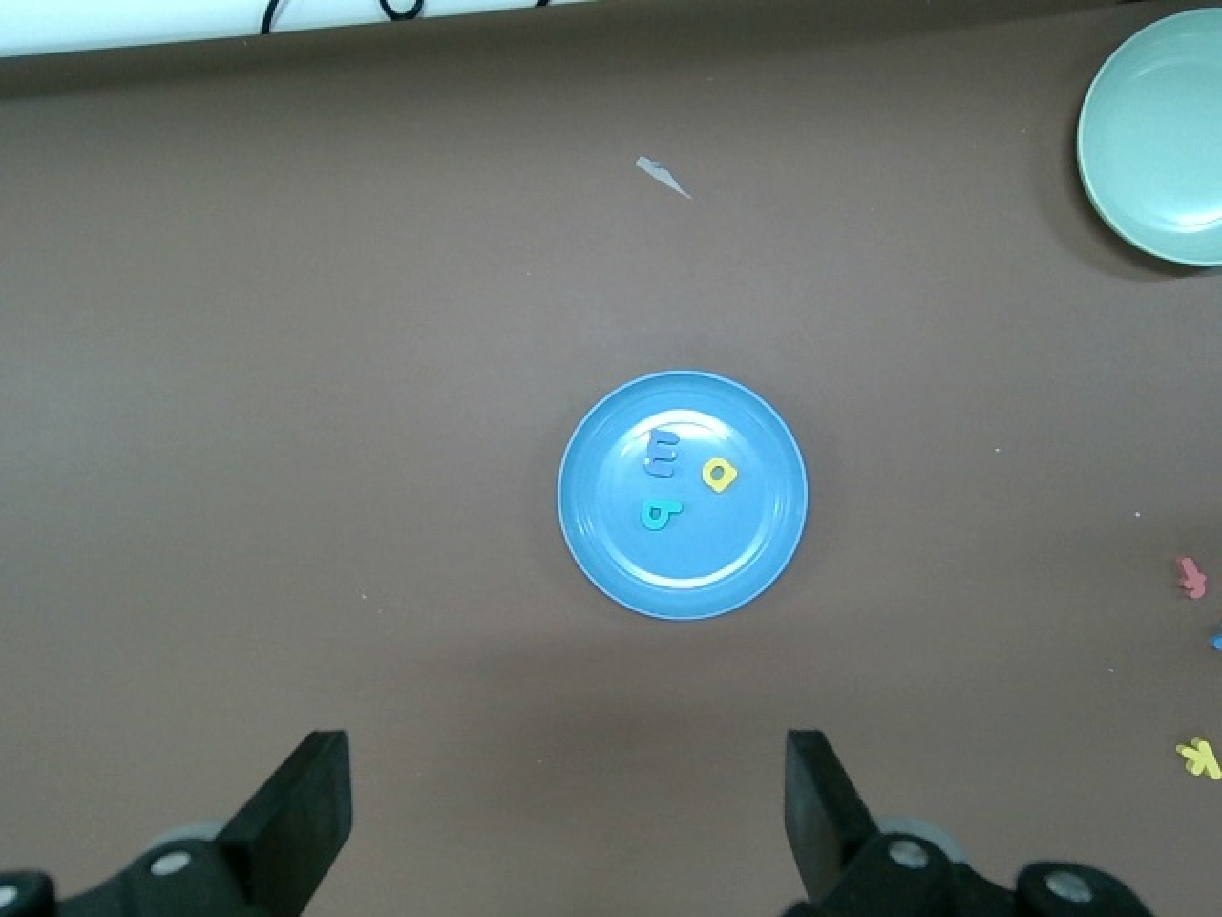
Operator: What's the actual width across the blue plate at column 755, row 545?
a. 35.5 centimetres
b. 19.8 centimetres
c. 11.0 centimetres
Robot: b. 19.8 centimetres
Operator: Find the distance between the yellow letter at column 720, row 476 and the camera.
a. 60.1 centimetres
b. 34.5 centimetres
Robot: a. 60.1 centimetres
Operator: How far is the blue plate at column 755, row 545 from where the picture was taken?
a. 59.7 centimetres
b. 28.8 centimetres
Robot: a. 59.7 centimetres
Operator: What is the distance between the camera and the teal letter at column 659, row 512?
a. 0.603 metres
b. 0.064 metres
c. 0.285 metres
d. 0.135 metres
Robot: a. 0.603 metres
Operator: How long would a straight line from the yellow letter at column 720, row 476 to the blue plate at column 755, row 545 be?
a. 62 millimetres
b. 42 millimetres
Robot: a. 62 millimetres
